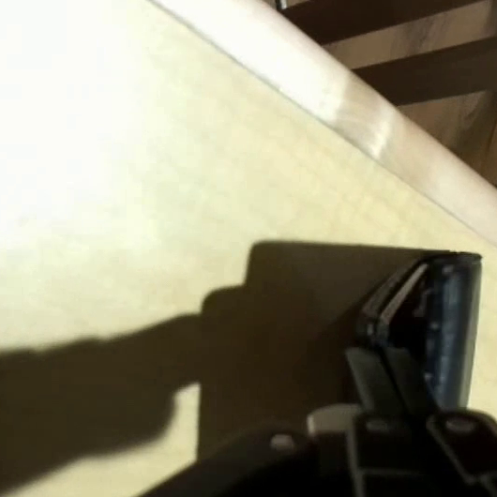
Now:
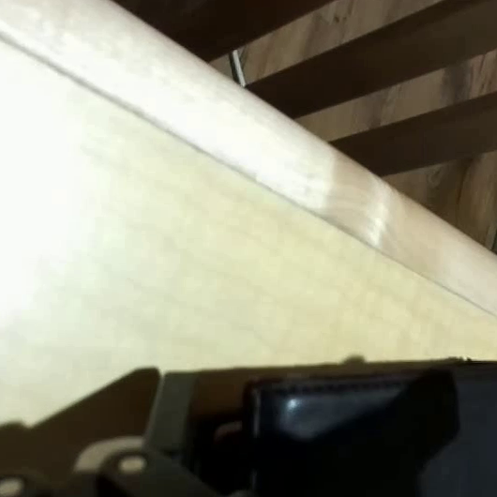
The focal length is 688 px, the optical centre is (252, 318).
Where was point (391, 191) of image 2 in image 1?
[396, 113]
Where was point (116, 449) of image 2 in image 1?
on the gripper
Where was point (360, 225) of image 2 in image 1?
[364, 139]
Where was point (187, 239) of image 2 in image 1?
[219, 134]
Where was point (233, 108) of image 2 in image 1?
[265, 26]
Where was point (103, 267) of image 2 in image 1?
[151, 149]
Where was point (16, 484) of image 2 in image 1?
on the gripper
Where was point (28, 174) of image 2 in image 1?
[100, 68]
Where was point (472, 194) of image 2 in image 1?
out of view
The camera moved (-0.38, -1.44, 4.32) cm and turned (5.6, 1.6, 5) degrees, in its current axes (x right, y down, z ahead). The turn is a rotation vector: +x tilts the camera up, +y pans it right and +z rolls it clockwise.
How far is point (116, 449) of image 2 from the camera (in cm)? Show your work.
In image 1: it moves with the camera, so can't triangulate
Estimated depth ≈ 12.0 cm
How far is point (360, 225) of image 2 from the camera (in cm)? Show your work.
In image 1: (364, 139)
Lens distortion: small
With the camera's turn undone = (364, 139) rotated by (-5.6, -1.6, -5) degrees = (330, 202)
Shift in x = 330 - 360 = -30 px
Pixels from centre = 330 - 252 = 78 px
Depth = (focal length * move right - pixels from centre * move ahead) / shift = (688 * (-0.38) - 78 * 4.32) / (-30) = (-261.44 - 336.96) / (-30) = -598.4 / (-30) = 19.9 cm
